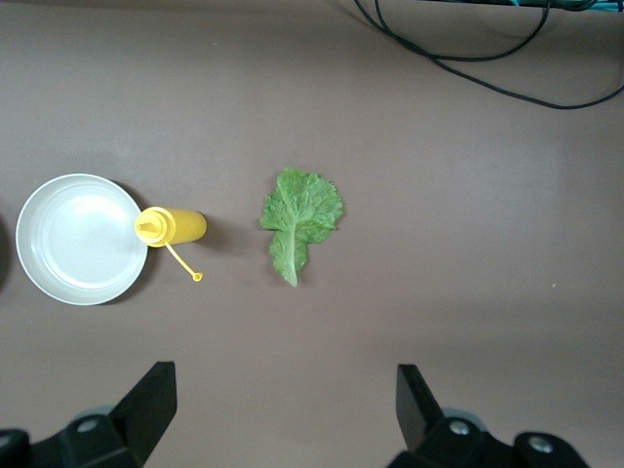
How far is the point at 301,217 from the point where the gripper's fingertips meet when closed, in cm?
40.9

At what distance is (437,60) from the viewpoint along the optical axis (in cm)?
57.0

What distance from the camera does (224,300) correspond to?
592 mm

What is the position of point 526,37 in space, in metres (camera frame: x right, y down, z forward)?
(0.324, -0.303, 0.570)

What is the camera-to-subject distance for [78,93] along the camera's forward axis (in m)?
0.57

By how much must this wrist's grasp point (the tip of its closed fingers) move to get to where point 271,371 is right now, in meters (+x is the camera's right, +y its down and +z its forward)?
(-0.057, 0.157, 0.436)

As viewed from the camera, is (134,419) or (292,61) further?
(292,61)

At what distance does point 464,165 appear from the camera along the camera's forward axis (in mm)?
581

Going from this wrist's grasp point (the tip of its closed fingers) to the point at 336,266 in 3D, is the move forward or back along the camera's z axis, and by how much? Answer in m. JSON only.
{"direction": "forward", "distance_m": 0.426}

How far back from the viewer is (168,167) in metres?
0.58

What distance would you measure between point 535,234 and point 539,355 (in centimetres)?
19.4

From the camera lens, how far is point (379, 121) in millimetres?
577

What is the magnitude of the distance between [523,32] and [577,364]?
0.53 m

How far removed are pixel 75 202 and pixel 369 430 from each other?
1.918 feet

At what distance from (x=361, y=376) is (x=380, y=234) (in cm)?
22.9

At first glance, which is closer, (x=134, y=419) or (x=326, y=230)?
(x=134, y=419)

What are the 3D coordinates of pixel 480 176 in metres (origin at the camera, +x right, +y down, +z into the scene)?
(0.257, -0.091, 0.582)

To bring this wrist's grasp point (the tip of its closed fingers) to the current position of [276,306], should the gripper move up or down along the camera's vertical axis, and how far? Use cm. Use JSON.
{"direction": "down", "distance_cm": 5.2}

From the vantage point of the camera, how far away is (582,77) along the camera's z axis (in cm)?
57.4

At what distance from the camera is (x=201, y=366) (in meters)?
0.60

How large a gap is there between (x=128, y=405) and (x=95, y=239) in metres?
0.54

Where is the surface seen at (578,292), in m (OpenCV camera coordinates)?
(0.419, 0.089, 0.593)

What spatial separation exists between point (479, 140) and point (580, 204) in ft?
0.62

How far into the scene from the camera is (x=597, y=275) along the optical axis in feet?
1.94

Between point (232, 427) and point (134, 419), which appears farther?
point (232, 427)
